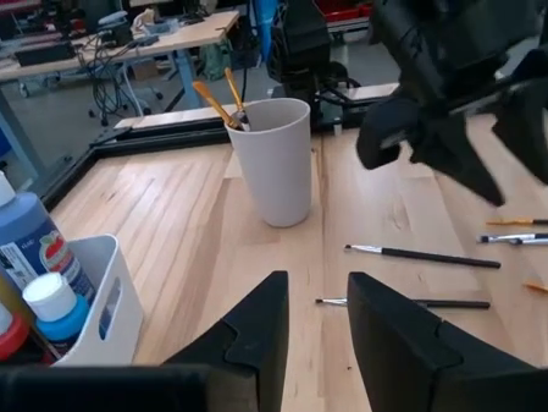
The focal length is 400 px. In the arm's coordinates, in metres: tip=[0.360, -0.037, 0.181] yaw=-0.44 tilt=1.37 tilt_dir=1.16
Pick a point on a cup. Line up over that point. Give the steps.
Cup: pixel (271, 159)
Going straight down, the gripper lands: below the image
Gap right in the image: about -0.032 m
Gap up in the image: about 0.266 m
Image right, in the arm's axes = (cos(yaw), sin(yaw)) = (cos(-0.44), sin(-0.44)) = (0.905, -0.426)
Image up, in the arm's axes = (-sin(yaw), cos(yaw)) = (0.426, 0.905)
Move = gap right * image right + gap up * image up = -0.032 * (0.905, -0.426) + 0.266 * (0.426, 0.905) = (0.084, 0.254) m
New position = tip + move = (0.360, -0.037) + (0.084, 0.254) = (0.444, 0.217) m
Distance to move = sqrt(0.084^2 + 0.254^2) = 0.268 m
Lined up already (within 0.02 m)? 0.268 >= 0.02, so no
